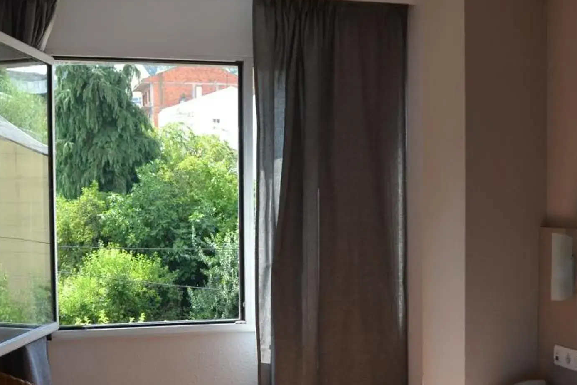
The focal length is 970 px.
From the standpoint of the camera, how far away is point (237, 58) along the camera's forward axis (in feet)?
16.6

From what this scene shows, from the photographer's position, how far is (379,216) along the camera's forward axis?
4.98m

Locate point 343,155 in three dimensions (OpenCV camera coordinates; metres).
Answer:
(0.28, -0.19, 4.95)

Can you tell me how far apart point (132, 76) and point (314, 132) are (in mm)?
999

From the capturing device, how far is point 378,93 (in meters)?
5.00

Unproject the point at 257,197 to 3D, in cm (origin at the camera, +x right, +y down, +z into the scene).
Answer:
(-16, 3, 494)

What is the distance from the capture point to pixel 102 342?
491 cm

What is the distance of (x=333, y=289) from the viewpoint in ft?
16.2

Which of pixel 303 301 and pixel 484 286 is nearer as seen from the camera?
pixel 484 286

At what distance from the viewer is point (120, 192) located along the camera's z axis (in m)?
5.15

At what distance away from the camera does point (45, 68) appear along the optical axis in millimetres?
4725

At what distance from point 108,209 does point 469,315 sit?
203 centimetres

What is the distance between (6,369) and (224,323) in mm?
1098

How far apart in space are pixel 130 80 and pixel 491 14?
192 centimetres

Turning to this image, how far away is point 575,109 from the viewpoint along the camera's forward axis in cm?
408

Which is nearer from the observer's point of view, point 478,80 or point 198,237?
point 478,80

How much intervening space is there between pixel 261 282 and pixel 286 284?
12 cm

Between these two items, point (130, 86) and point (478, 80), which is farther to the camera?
point (130, 86)

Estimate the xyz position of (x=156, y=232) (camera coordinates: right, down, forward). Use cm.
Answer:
(-70, 22, 519)

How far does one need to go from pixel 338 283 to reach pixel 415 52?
49.0 inches

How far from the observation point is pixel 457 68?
167 inches
